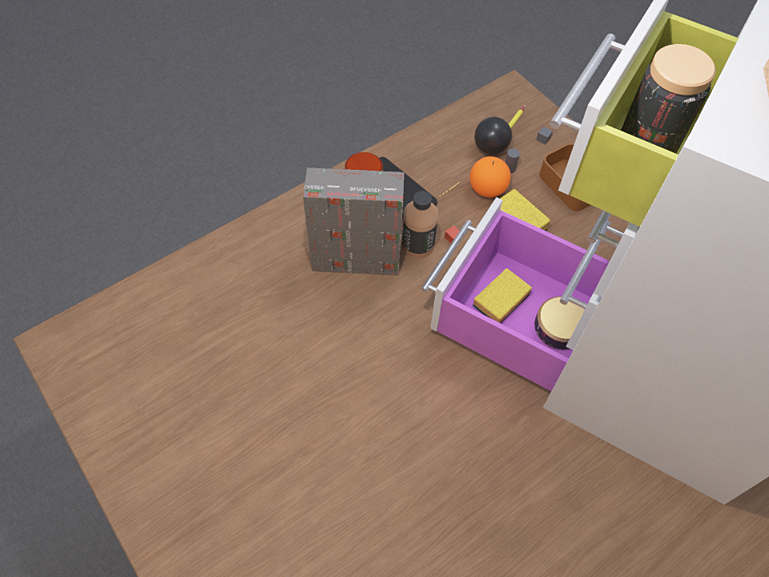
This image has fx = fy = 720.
the cube at (544, 135) range from camera: 4.7 ft.
the box at (354, 219) observed depth: 3.7 ft.
greater camera distance (the ball at (493, 135), the spot at pixel (279, 502)): The ball at (493, 135).
the spot at pixel (279, 14) camera distance: 9.9 ft.
depth reading for the bottle at (420, 226): 4.0 ft.
3D distance between the bottle at (420, 226) and the ball at (493, 135): 0.9 ft.
